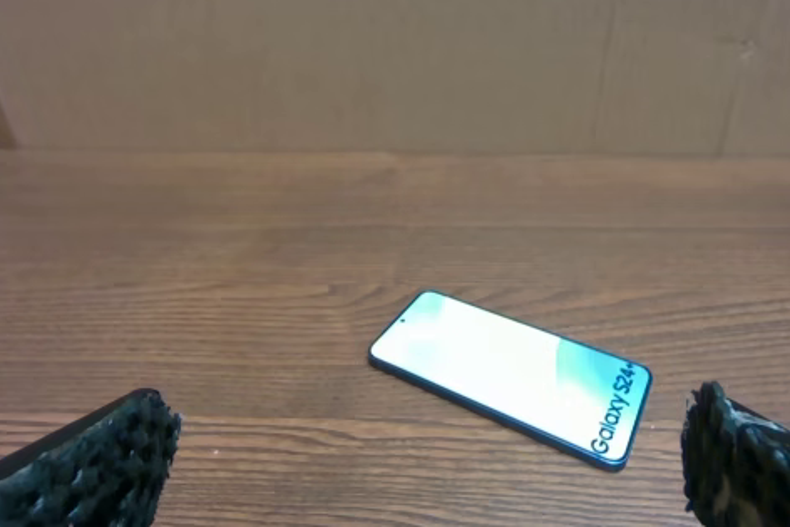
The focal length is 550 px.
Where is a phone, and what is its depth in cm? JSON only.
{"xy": [544, 383], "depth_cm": 30.9}
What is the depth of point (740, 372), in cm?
32.8
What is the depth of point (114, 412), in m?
0.08
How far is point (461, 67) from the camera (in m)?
0.57
